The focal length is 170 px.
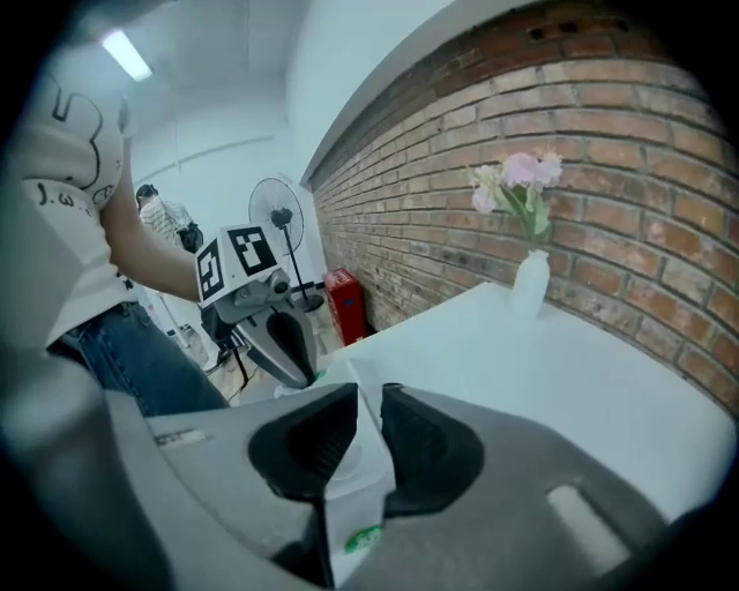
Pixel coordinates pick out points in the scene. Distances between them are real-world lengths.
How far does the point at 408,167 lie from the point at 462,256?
39.5 cm

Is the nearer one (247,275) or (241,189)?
(247,275)

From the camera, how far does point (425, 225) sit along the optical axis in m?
0.597

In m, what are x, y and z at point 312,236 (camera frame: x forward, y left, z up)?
(2.188, 0.771, 0.816)

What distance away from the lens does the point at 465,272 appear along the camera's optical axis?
508mm

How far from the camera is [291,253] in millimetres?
1847

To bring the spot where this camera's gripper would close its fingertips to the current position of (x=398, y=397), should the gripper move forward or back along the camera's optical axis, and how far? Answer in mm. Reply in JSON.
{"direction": "back", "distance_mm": 18}

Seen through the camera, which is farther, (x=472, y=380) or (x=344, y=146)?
(x=344, y=146)

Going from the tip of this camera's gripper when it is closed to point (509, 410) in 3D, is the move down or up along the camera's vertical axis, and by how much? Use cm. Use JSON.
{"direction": "down", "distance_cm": 7.9}

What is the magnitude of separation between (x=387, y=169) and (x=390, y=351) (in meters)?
0.761

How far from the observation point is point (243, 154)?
140.6 centimetres

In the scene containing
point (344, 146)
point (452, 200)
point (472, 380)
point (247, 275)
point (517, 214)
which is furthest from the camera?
point (344, 146)

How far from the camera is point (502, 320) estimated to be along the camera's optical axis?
289 mm

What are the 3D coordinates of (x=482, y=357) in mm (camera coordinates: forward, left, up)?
(228, -167, -90)

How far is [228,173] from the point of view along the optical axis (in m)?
1.435

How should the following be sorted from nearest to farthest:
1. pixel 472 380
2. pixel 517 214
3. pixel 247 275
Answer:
pixel 247 275
pixel 472 380
pixel 517 214

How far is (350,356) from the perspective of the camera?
26.9cm

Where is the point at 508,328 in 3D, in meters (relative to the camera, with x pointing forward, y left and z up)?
(0.267, -0.252, -0.057)

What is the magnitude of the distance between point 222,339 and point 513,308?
49.0 centimetres

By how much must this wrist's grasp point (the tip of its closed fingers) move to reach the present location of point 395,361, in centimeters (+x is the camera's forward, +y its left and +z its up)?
(14.3, -4.4, -4.3)

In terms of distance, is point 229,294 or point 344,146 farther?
point 344,146

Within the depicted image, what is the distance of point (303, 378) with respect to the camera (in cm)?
17.7

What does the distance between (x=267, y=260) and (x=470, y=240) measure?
51.2cm

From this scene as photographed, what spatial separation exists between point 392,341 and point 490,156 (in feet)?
1.633

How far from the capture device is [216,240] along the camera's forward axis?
0.132m

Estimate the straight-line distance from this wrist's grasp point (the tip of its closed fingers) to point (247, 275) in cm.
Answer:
14.5

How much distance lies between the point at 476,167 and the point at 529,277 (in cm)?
32.3
